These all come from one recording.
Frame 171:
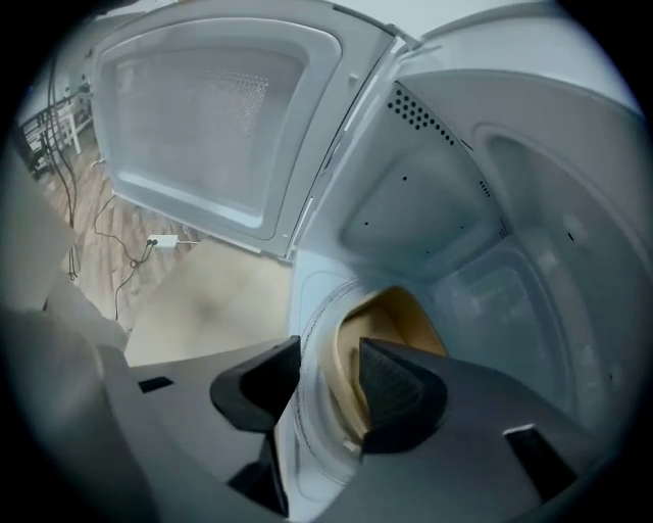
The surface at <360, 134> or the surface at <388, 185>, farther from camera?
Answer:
the surface at <388, 185>
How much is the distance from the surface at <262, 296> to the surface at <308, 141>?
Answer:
approximately 176 millimeters
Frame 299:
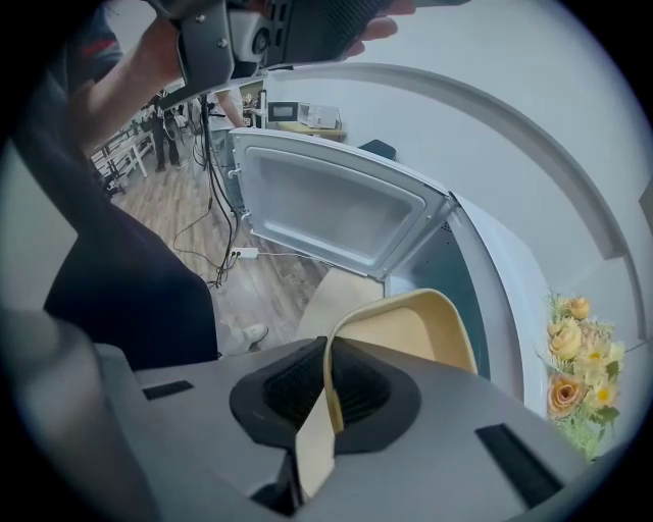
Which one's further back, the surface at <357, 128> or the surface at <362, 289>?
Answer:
the surface at <357, 128>
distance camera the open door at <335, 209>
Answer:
approximately 258 millimeters
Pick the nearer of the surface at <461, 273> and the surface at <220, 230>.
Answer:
the surface at <461, 273>
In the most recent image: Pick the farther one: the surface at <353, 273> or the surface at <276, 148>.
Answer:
the surface at <353, 273>
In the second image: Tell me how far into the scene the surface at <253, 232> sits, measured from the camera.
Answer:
approximately 367 millimeters
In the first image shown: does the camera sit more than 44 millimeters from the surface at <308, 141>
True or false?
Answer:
true
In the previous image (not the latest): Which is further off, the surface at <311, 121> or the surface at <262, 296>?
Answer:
the surface at <262, 296>
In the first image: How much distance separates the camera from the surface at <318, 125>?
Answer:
approximately 85 millimeters
